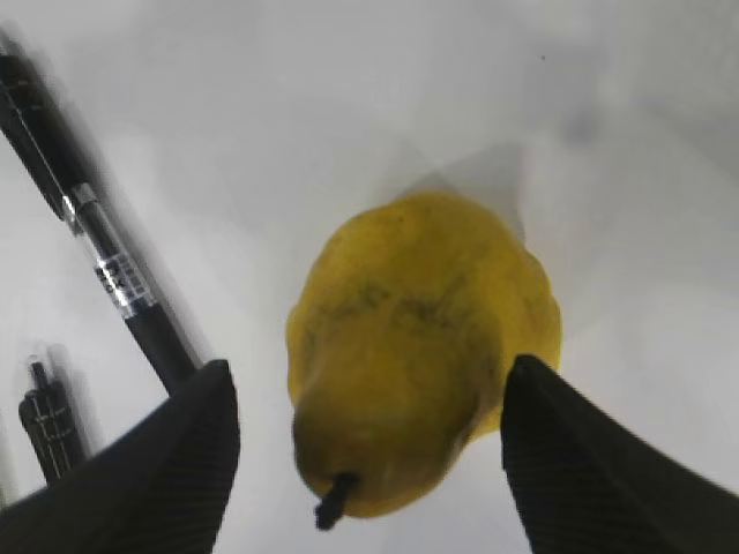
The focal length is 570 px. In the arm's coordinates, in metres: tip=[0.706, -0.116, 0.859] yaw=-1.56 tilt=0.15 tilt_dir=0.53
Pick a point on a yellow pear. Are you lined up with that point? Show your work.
Yellow pear: at (422, 335)
Going straight down, the gripper lands at: (366, 373)
Error right in the picture ≈ 0.011 m
Error up in the picture ≈ 0.010 m
Picture right, in the arm's axes = (cos(yaw), sin(yaw)) = (cos(-1.56), sin(-1.56)) = (0.011, -1.000)
Picture up, in the arm's axes = (-sin(yaw), cos(yaw)) = (1.000, 0.011)
Move = error right · picture right + error up · picture up = 0.011 · (0.011, -1.000) + 0.010 · (1.000, 0.011) = (0.010, -0.011) m
Target = tip + move = (0.706, -0.116) + (0.010, -0.011) = (0.716, -0.127) m
Distance to move = √(0.010² + (-0.011)²) = 0.015 m
Lined up (within 0.02 m)? 0.015 < 0.02, so yes
